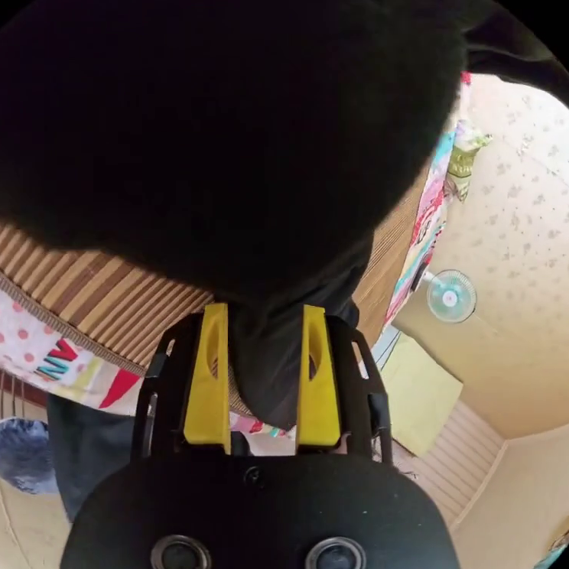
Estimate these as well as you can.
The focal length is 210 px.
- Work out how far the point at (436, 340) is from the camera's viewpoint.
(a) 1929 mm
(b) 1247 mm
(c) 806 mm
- (a) 1929 mm
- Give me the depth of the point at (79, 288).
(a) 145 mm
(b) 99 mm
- (b) 99 mm
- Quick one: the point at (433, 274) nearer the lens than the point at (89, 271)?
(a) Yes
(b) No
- (b) No
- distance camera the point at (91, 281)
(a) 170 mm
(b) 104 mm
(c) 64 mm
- (b) 104 mm
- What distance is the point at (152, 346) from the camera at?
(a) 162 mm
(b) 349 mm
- (a) 162 mm
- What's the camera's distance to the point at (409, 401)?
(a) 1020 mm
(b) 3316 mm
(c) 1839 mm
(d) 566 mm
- (c) 1839 mm
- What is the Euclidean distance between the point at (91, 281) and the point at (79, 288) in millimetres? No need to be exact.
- 10 mm
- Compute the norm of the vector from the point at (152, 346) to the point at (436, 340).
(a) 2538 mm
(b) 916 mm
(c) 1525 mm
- (a) 2538 mm
